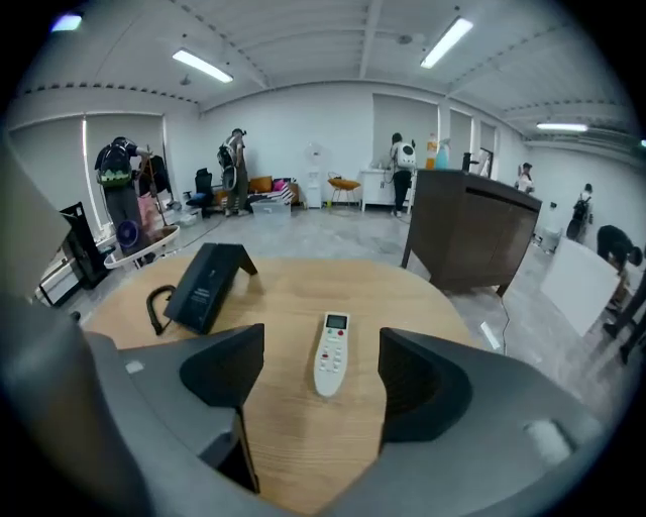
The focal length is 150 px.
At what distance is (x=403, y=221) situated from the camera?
7.542 feet

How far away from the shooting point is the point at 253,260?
1.406 feet

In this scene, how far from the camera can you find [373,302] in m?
0.280

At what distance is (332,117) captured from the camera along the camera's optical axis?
2.419m

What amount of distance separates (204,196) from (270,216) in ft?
6.302

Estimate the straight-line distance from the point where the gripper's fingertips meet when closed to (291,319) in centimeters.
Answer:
16.3

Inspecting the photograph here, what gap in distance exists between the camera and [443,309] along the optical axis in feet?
0.805

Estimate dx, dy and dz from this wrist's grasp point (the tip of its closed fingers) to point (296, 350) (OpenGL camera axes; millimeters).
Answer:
(-30, -90, -93)

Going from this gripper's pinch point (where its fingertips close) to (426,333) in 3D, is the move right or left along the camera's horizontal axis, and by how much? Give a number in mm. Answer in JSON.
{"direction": "right", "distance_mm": 183}

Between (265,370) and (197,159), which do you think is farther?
(197,159)

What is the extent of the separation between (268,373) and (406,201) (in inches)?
126.86

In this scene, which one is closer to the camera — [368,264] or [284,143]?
[368,264]

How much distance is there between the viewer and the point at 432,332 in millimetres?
206

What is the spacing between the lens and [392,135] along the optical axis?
8.123ft

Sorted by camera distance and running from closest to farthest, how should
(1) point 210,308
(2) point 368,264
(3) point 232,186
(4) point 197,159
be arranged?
(1) point 210,308 < (2) point 368,264 < (3) point 232,186 < (4) point 197,159

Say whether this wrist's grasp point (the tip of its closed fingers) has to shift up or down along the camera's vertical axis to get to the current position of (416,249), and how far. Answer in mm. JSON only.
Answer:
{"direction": "up", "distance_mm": 75}

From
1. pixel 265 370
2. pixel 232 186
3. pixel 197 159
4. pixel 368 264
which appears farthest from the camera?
pixel 197 159

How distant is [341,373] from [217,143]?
4476mm

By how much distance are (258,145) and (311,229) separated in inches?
97.79

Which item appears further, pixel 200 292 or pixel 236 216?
pixel 236 216

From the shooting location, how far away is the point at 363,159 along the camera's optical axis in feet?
9.026

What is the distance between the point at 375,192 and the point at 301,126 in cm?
201.1

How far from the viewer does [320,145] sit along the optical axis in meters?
2.707

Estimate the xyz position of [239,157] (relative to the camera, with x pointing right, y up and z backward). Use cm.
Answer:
(-141.7, 167.5, -220.8)

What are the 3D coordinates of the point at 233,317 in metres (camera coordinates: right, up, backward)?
(-0.162, -0.120, -0.248)

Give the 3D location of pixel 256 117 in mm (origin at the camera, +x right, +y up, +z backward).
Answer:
(-1369, 2891, -2459)

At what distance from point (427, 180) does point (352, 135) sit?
2647 millimetres
